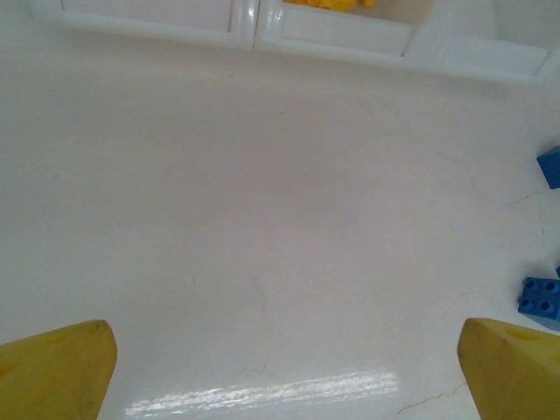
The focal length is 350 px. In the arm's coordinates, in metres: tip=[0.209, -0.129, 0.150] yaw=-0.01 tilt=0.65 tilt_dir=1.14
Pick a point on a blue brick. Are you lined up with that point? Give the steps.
Blue brick: at (539, 299)
Spot straight below the gripper: (224, 292)
Gap right in the picture ≈ 0.245 m
Gap up in the picture ≈ -0.016 m
Picture right, in the arm's axes = (cos(yaw), sin(yaw)) = (cos(-0.01), sin(-0.01)) = (1.000, -0.010)
Picture up, in the arm's axes = (-sin(yaw), cos(yaw)) = (0.010, 1.000)
Move = gap right * picture right + gap up * picture up = 0.245 * (1.000, -0.010) + (-0.016) * (0.010, 1.000) = (0.245, -0.018) m
New position = tip + move = (0.209, -0.129) + (0.245, -0.018) = (0.454, -0.147) m
Distance to move = sqrt(0.245^2 + (-0.018)^2) = 0.246 m
Lined up (within 0.02 m)? 0.246 >= 0.02, so no
